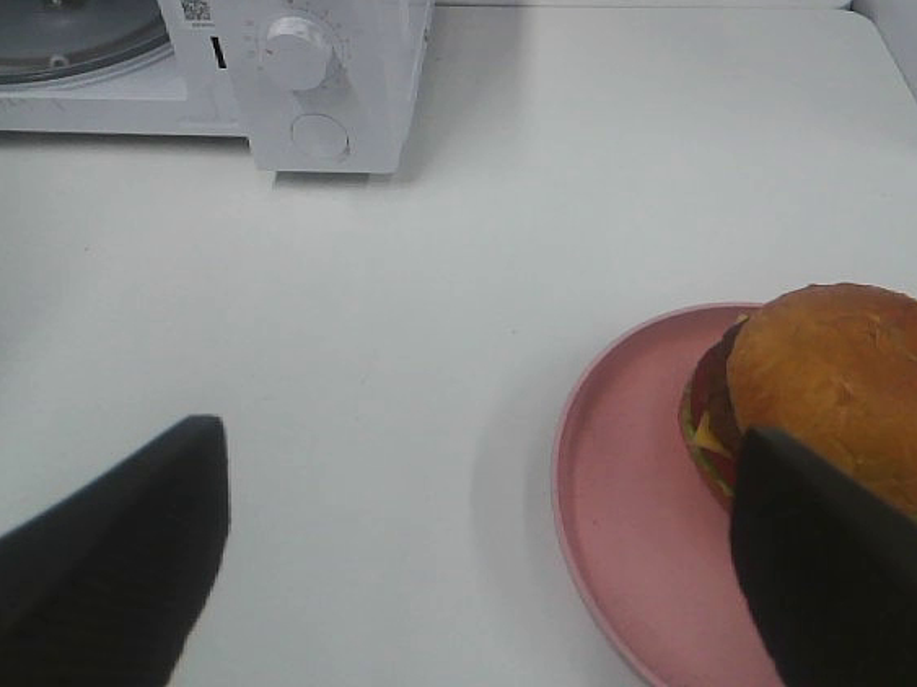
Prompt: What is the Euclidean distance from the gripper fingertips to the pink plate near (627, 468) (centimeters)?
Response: ~26.7 cm.

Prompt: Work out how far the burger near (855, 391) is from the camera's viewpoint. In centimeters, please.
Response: ~29.6 cm.

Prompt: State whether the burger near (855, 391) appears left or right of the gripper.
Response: Right.

